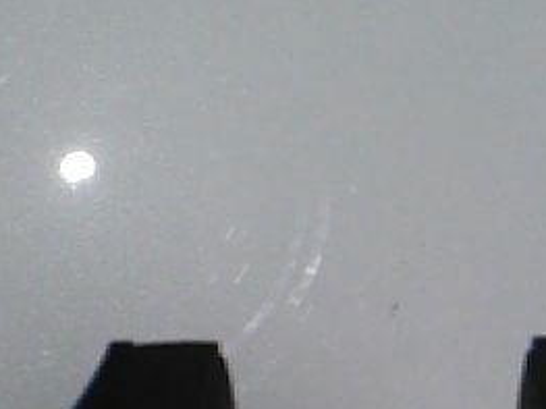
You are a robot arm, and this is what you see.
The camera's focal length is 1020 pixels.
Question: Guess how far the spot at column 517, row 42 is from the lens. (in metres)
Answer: 0.437m or so.

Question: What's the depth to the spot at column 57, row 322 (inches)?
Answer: Looks like 14.6in.

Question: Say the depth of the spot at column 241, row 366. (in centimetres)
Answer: 36.2cm or so.

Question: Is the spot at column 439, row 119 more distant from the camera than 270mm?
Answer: Yes.

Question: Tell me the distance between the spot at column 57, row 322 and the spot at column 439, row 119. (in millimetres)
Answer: roughly 168mm

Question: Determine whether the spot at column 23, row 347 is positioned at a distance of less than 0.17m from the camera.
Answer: No.

